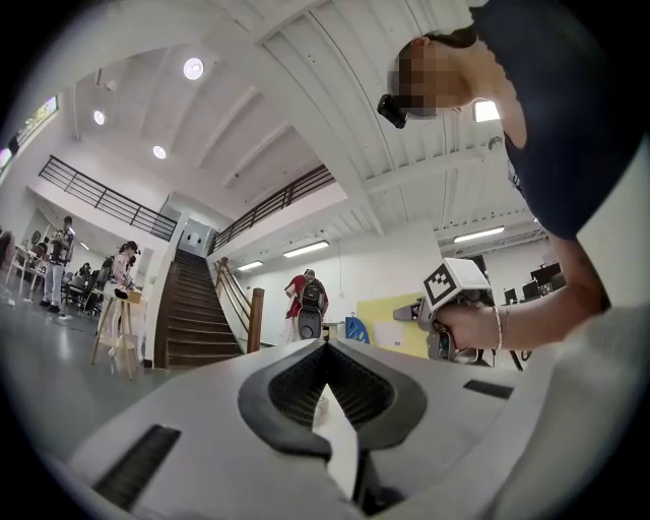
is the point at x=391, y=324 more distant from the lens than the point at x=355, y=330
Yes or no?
No.

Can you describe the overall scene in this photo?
This is a wide, fisheye view of a bright indoor space with a high white ceiling and an upper level with railings. Several people are standing around the room, and one close to the camera on the right is holding a device. The dark jaws of a gripper are at the bottom of the view.

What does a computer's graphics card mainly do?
It processes and produces the images shown on the screen.

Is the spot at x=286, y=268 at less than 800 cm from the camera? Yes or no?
Yes.

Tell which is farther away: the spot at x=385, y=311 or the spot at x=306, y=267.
The spot at x=306, y=267.

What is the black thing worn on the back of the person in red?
A backpack.

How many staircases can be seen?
There is one staircase.

